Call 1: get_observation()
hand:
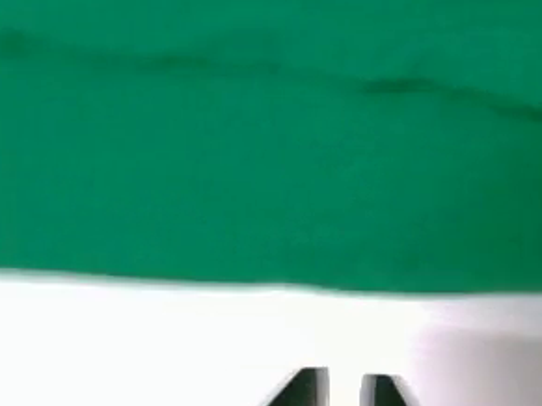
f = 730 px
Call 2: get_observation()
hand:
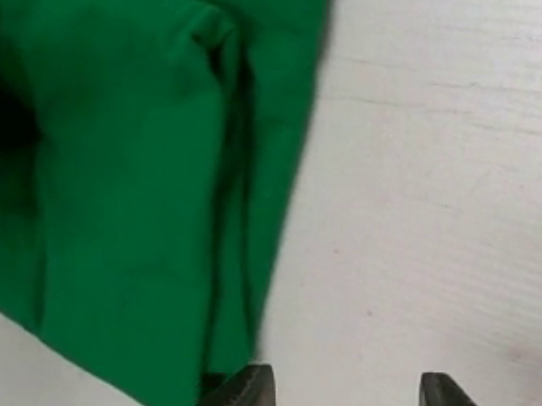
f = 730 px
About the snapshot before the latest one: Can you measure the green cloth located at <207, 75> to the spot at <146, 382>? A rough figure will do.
Approx. 12 centimeters
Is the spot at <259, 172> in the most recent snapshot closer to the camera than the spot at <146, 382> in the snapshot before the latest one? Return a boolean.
False
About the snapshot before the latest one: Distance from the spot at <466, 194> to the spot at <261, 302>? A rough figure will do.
Approx. 8 centimeters
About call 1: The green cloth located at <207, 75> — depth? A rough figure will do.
Approx. 23 centimeters
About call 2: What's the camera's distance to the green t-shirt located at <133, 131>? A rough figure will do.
Approx. 37 centimeters
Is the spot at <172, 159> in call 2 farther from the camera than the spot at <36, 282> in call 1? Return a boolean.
True
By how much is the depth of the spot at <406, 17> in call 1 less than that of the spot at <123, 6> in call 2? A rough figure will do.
15 centimeters
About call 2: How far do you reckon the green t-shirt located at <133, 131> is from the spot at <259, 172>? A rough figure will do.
Approx. 7 centimeters
